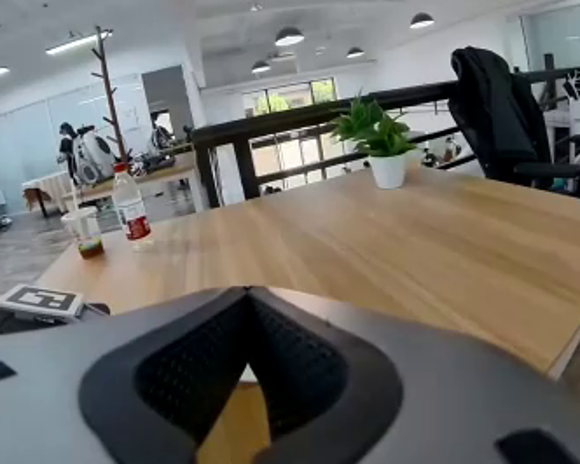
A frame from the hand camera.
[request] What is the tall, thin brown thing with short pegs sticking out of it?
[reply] A coat rack
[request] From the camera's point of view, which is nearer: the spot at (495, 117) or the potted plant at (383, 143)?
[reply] potted plant
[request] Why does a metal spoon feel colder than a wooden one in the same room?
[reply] Metal conducts heat away from your hand faster than wood does.
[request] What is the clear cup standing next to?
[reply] The clear cup is next to a plastic bottle with a red label.
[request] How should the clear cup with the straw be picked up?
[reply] Grip it gently around the side and keep it upright so the drink inside doesn't spill.
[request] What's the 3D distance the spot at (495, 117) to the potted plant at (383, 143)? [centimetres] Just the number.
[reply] 65.3
